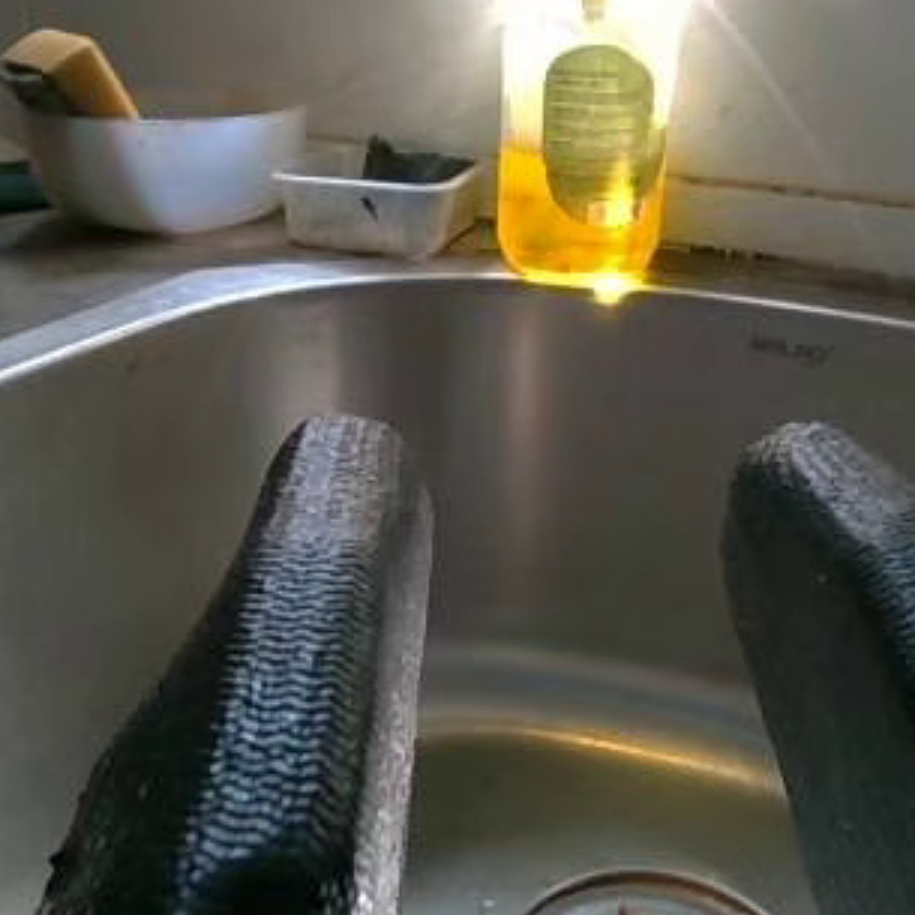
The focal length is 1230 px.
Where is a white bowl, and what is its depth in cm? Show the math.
Position in the image: (157, 175)
Edge pixels: (41, 175), (281, 169)
Apparent size = sqrt((281 - 41)**2 + (175 - 169)**2) = 240 px
True size ~ 10.7 cm
Depth = focal length * true size / apparent size = 1230 * 10.7 / 240 = 54.8 cm
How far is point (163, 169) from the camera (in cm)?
52.3
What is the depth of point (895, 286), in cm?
49.8
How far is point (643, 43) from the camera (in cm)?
47.4
